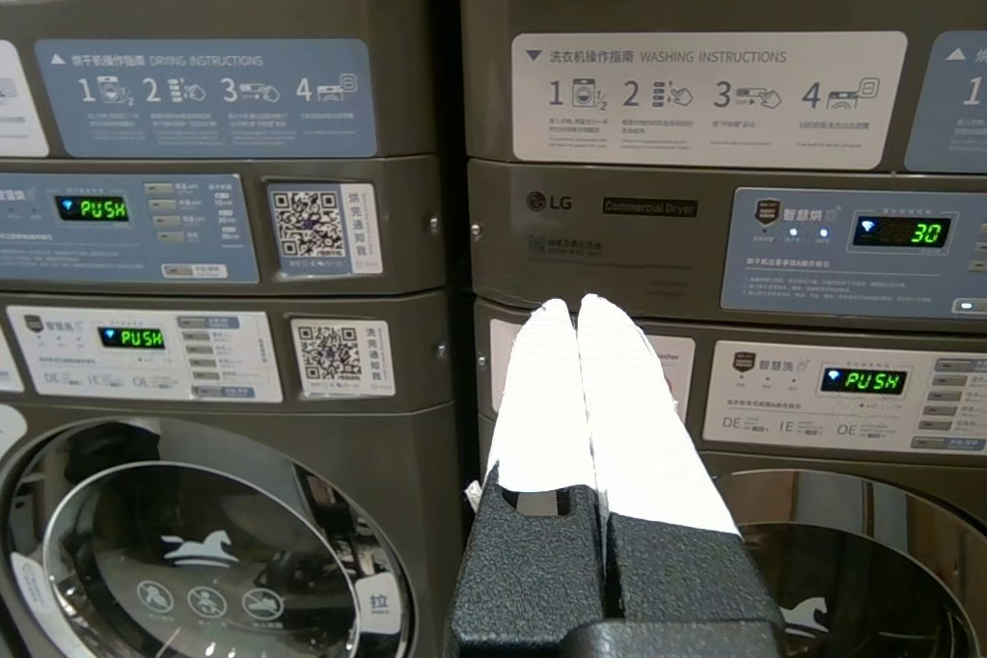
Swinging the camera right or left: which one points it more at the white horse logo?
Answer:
Left
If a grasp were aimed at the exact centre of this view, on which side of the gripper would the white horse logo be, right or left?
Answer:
Left
